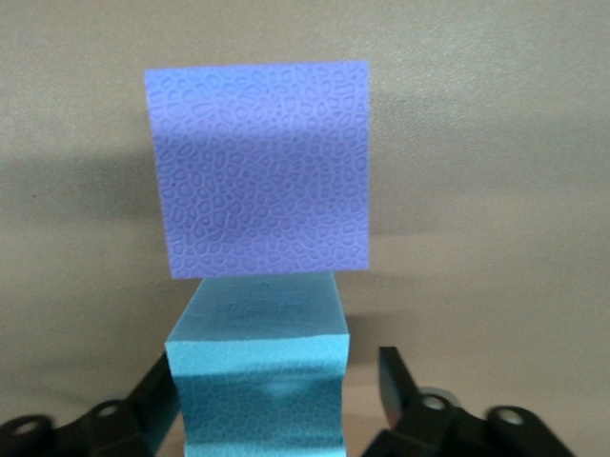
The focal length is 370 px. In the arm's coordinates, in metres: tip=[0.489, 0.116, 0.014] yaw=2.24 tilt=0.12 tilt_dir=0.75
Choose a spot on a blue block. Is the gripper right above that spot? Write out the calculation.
Blue block: pixel (257, 376)
Going straight down, the gripper lands at: (283, 364)
Gap right in the image: about -0.006 m
Gap up in the image: about 0.025 m, after correcting for the viewing angle (in raw pixels, the point is below the landing spot)
Image right, in the arm's axes = (cos(yaw), sin(yaw)) = (cos(2.24), sin(2.24)) = (-0.620, 0.784)
Image up, in the arm's axes = (-sin(yaw), cos(yaw)) = (-0.784, -0.620)
Move = gap right * image right + gap up * image up = -0.006 * (-0.620, 0.784) + 0.025 * (-0.784, -0.620) = (-0.016, -0.020) m
Target = tip + move = (0.489, 0.116) + (-0.016, -0.020) = (0.473, 0.096) m
Length of the move = sqrt((-0.016)^2 + (-0.020)^2) = 0.026 m
Lined up (within 0.02 m)? 0.026 >= 0.02, so no
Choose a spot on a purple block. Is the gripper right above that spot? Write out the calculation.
Purple block: pixel (259, 168)
Going straight down, the gripper lands at: (283, 364)
Gap right in the image: about -0.002 m
Gap up in the image: about 0.089 m
Image right, in the arm's axes = (cos(yaw), sin(yaw)) = (cos(2.24), sin(2.24)) = (-0.620, 0.784)
Image up, in the arm's axes = (-sin(yaw), cos(yaw)) = (-0.784, -0.620)
Move = gap right * image right + gap up * image up = -0.002 * (-0.620, 0.784) + 0.089 * (-0.784, -0.620) = (-0.069, -0.057) m
Target = tip + move = (0.489, 0.116) + (-0.069, -0.057) = (0.420, 0.059) m
Length of the move = sqrt((-0.069)^2 + (-0.057)^2) = 0.089 m
Lined up (within 0.02 m)? 0.089 >= 0.02, so no
